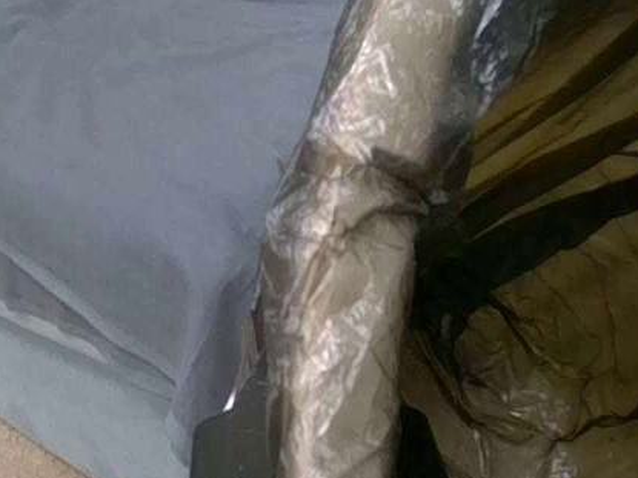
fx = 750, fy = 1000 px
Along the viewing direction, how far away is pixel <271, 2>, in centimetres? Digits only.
61.6
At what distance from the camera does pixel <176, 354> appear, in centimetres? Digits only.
45.0
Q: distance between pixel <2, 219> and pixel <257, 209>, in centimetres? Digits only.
19.4
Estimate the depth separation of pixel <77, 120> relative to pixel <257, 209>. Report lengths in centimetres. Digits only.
8.0
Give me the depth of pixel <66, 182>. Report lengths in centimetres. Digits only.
47.9
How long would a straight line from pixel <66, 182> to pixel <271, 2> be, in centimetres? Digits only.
21.7
